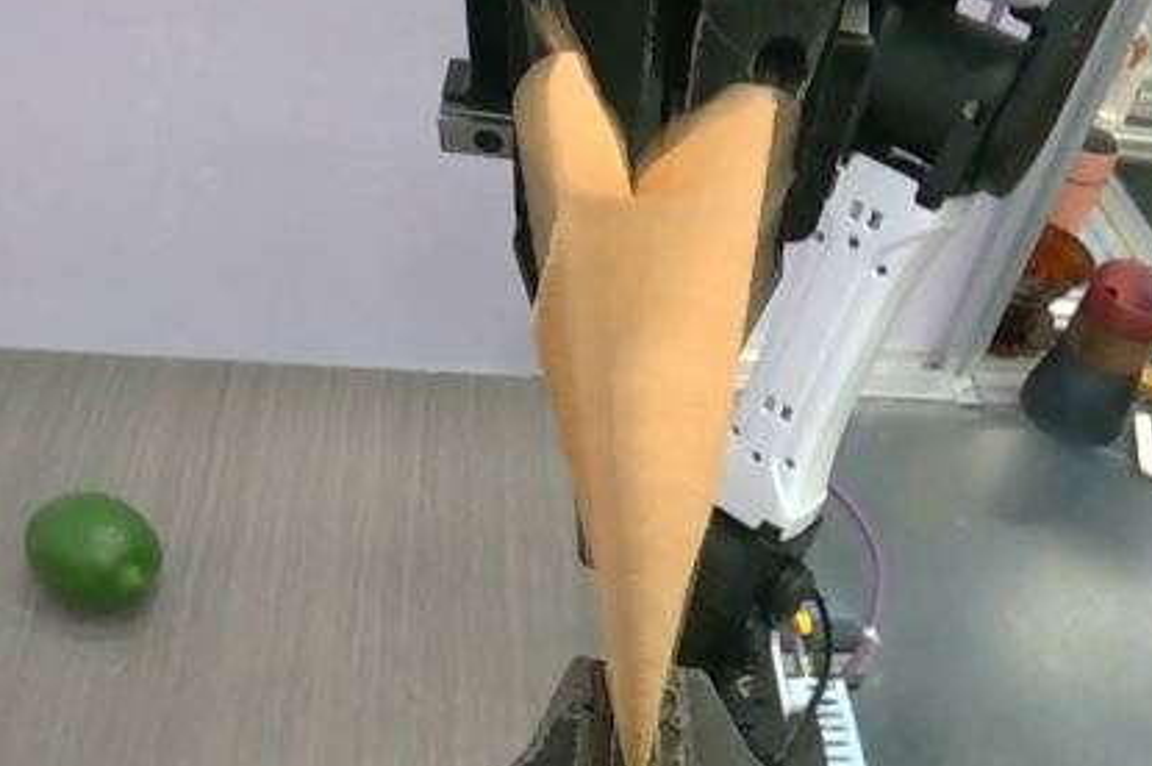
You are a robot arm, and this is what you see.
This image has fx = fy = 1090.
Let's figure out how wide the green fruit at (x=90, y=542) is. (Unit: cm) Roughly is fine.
About 8 centimetres
